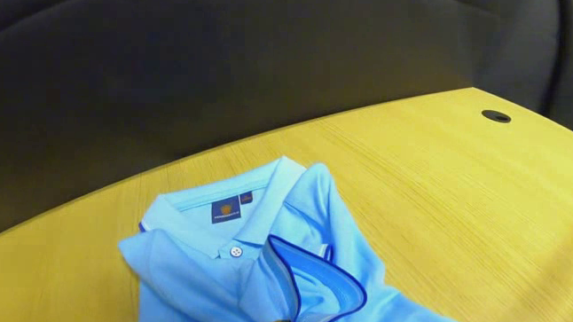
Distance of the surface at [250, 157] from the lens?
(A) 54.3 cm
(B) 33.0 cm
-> (B)
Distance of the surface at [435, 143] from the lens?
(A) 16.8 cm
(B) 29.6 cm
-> (B)
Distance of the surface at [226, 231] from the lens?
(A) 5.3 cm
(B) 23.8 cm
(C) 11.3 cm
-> (B)
